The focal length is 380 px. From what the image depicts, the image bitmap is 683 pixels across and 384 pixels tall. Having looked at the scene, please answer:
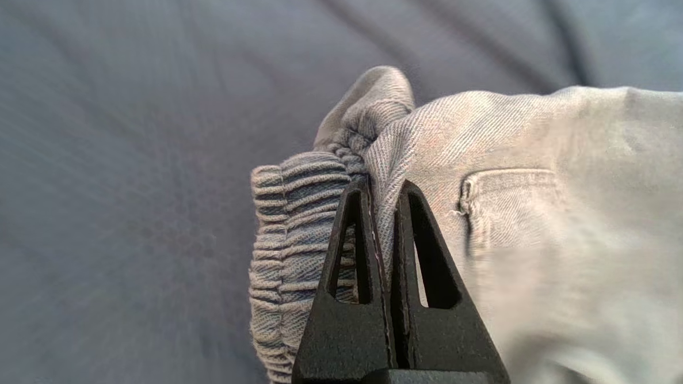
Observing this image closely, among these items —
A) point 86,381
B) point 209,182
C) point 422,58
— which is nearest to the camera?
point 86,381

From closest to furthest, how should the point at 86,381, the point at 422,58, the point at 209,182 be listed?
the point at 86,381, the point at 209,182, the point at 422,58

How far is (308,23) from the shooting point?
1.084ft

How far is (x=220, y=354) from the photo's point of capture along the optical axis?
21.8 centimetres

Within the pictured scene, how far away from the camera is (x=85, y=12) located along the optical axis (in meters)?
0.249

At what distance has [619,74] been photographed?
0.542 m

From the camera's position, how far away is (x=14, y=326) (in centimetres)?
18.1

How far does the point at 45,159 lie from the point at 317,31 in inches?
8.84

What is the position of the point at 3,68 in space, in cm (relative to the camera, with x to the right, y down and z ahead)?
(-19.3, -7.0, 21.8)

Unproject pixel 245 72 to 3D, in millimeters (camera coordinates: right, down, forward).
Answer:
(-72, -90, 287)

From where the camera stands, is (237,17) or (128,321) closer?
(128,321)

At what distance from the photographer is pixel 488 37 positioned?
0.440 m

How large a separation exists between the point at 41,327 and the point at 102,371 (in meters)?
0.036

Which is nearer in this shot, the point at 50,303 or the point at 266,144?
the point at 50,303

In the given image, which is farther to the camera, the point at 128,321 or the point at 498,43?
the point at 498,43

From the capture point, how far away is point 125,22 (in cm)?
25.9

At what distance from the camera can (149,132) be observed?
0.789 feet

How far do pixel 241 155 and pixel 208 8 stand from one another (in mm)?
124

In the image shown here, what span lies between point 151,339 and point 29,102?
0.500 feet

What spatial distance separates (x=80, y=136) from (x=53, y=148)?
0.050 feet

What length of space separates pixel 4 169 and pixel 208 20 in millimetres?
166

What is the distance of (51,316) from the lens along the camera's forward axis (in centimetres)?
18.8

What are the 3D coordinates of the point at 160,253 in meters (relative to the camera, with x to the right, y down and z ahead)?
(-0.106, 0.036, 0.220)
